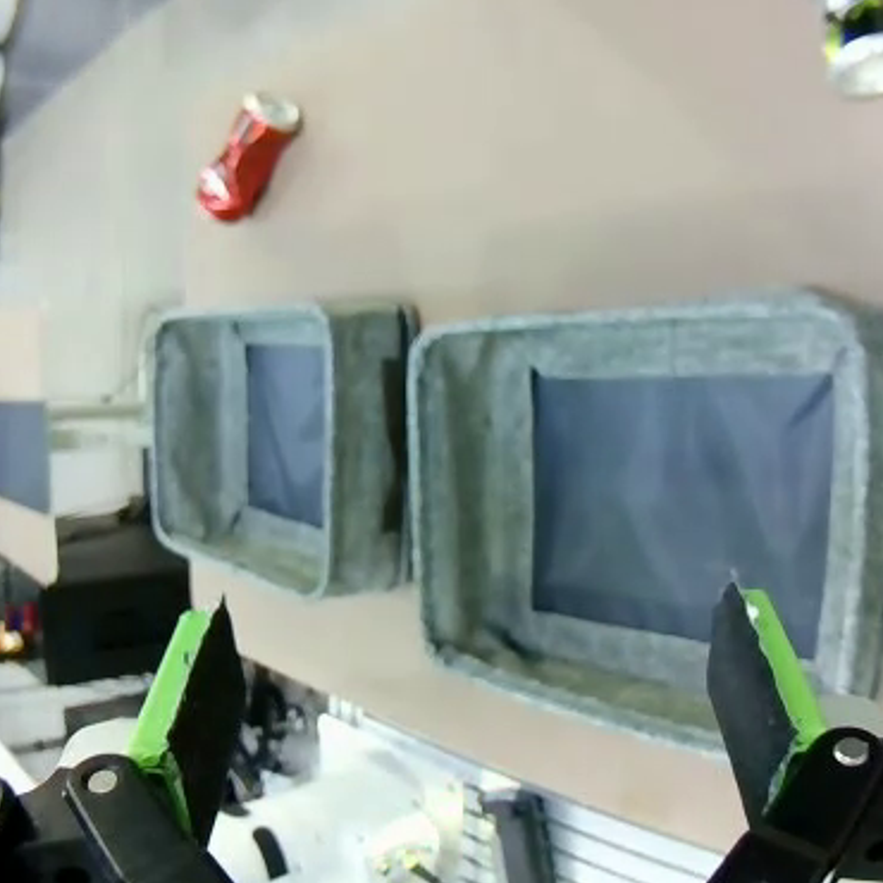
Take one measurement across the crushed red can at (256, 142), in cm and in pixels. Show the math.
Actual size: about 12.8 cm
Edge pixels: (213, 216), (282, 98)
Apparent size = sqrt((282 - 213)^2 + (216 - 98)^2) = 137 px
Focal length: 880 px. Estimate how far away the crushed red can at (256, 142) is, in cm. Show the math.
Depth = focal length * actual size / apparent size = 880 * 12.8 / 137 = 82.2 cm
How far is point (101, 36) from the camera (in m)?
3.593
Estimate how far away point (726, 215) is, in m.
0.464
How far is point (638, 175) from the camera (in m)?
0.510
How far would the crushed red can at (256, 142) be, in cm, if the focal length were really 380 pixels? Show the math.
Depth = focal length * actual size / apparent size = 380 * 12.8 / 137 = 35.5 cm
